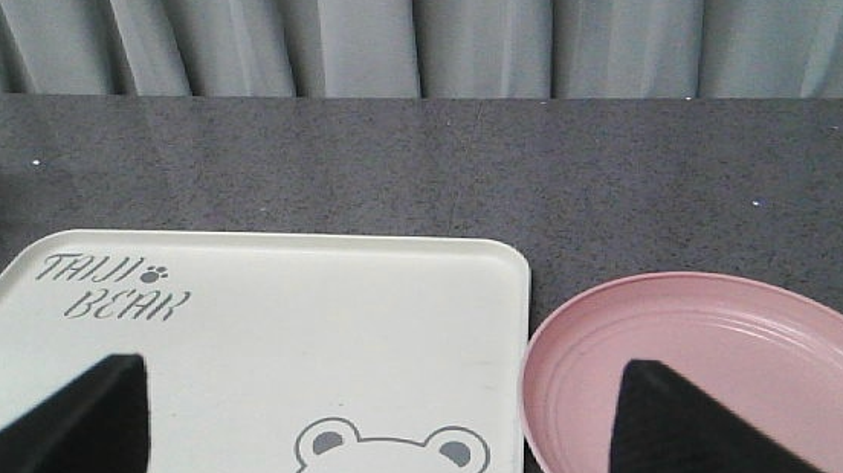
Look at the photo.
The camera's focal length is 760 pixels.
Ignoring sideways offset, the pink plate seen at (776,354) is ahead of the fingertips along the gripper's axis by 10.6 inches.
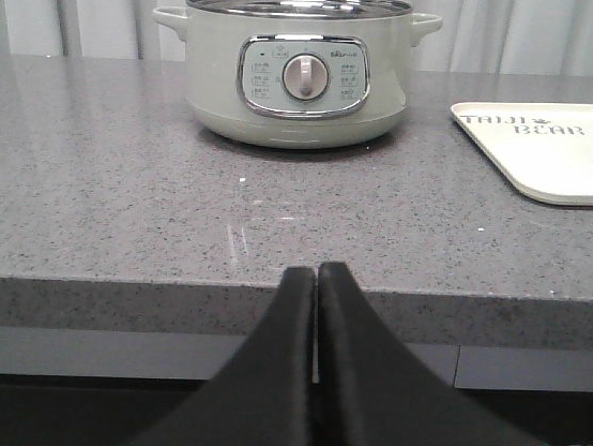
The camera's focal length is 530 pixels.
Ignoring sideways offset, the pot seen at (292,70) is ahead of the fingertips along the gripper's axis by 14.1 inches.
